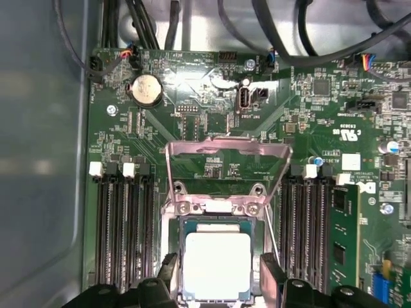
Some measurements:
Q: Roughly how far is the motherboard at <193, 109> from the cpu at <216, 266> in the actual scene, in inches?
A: 4.2 inches
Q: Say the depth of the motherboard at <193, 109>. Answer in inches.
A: 7.0 inches
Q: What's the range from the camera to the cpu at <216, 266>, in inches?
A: 6.5 inches
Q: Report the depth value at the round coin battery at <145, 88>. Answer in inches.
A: 6.7 inches
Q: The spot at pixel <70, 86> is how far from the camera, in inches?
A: 6.0 inches
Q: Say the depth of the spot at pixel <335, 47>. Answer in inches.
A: 7.7 inches
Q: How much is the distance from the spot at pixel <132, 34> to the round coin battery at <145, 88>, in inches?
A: 2.1 inches
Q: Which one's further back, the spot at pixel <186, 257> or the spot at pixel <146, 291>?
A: The spot at pixel <186, 257>
